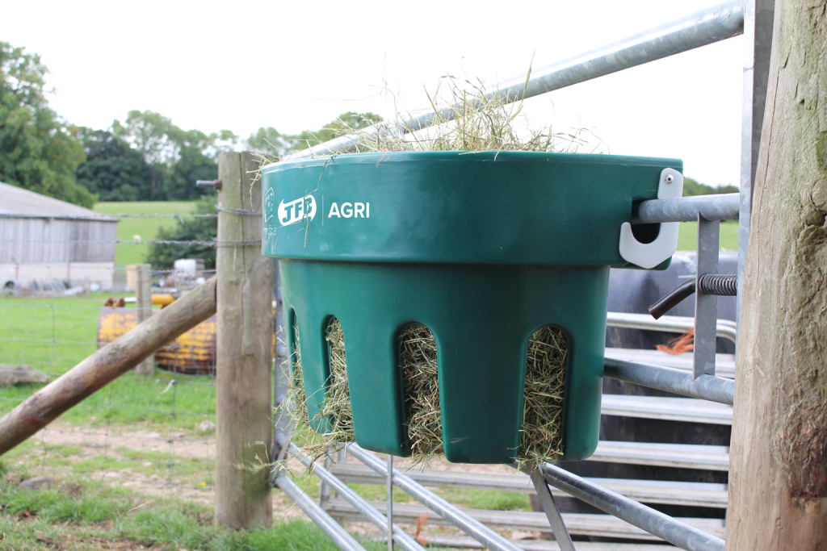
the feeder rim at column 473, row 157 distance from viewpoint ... 1282 mm
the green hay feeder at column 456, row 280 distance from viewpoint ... 1315 mm
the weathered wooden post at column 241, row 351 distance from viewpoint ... 2802 mm
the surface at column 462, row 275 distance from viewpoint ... 1313 mm
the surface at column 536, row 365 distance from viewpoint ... 1377 mm
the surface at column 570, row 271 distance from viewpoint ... 1343 mm
